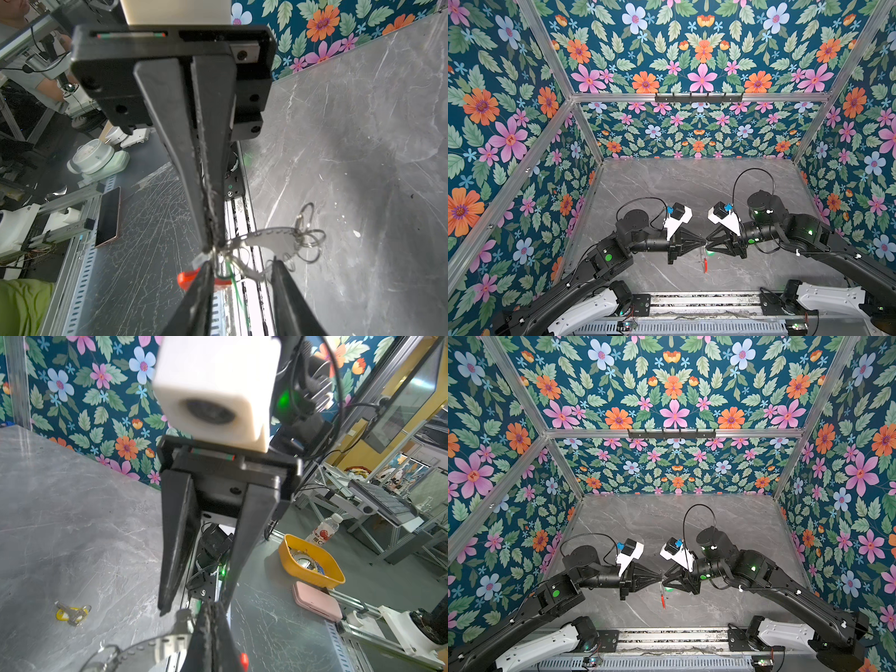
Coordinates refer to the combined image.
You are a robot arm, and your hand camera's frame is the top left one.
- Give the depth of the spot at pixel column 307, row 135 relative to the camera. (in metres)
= 0.473
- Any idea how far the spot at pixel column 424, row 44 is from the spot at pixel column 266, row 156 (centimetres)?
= 52.0
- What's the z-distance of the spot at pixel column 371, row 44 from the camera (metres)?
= 0.525
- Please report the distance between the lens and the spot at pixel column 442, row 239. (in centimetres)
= 27.9
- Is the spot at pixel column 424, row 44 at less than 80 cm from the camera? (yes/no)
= Yes
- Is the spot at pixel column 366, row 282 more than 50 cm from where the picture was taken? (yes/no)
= No
